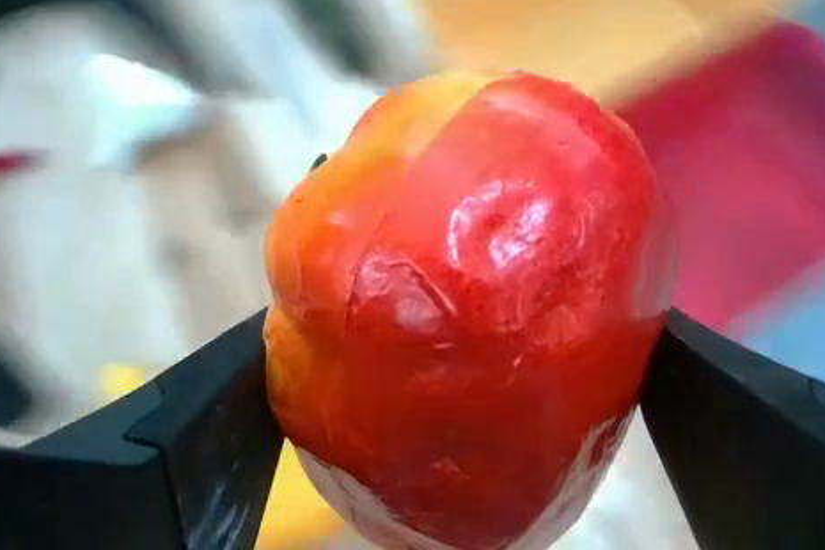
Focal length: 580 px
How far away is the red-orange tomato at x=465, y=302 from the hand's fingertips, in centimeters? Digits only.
4.5
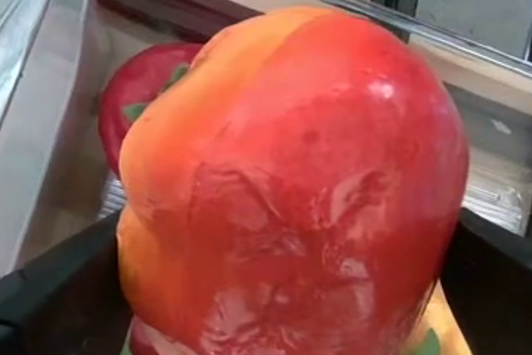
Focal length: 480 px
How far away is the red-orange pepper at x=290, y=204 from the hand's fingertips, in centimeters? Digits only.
3.7
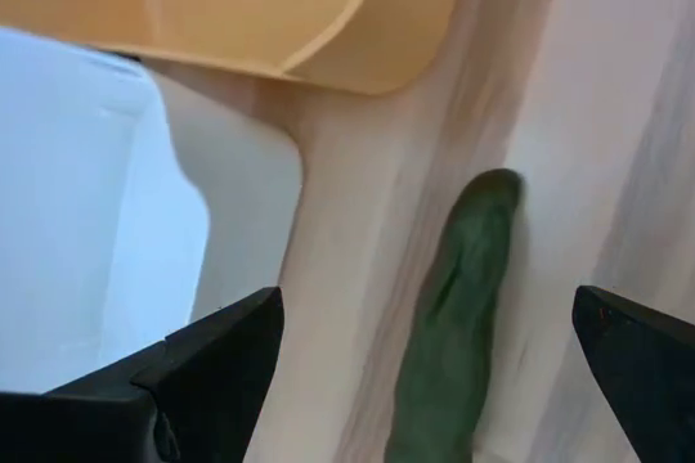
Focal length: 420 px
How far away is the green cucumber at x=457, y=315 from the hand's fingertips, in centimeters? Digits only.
3.8
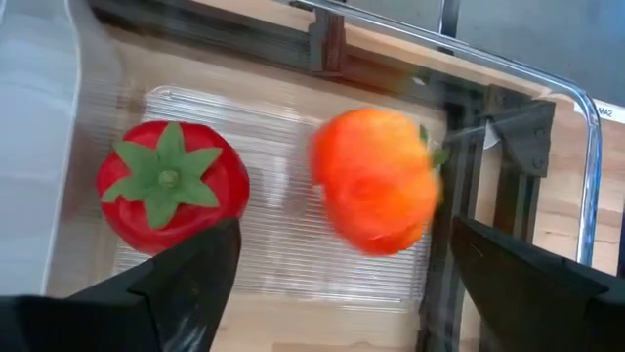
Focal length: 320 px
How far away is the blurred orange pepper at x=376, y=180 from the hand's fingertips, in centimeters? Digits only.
6.1
